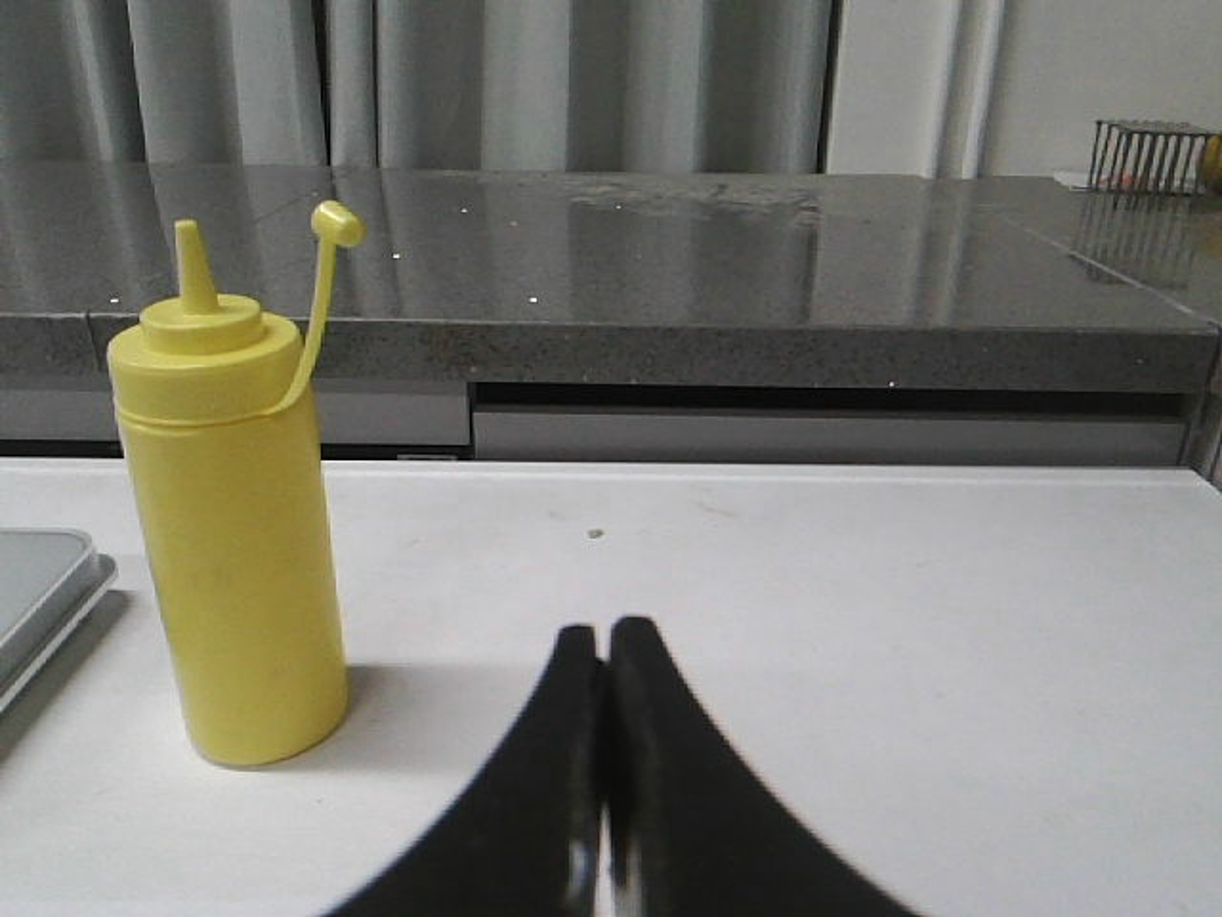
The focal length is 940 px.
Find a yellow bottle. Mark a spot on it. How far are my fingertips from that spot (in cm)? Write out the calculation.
Where the fingertips would meet: at (629, 694), depth ~ 11.7 cm
Yellow bottle: at (214, 402), depth ~ 30.2 cm
Forward = object depth - fingertip depth = 30.2 - 11.7 = 18.5 cm
Right of the fingertips ~ -12.8 cm
Down from the fingertips ~ -4.3 cm
Straight-line distance = sqrt(forward**2 + right**2 + down**2) = sqrt(18.5**2 + (-12.8)**2 + (-4.3)**2) = 22.9 cm
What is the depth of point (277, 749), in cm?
36.2
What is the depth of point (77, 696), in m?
0.397
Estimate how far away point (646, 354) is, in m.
0.580
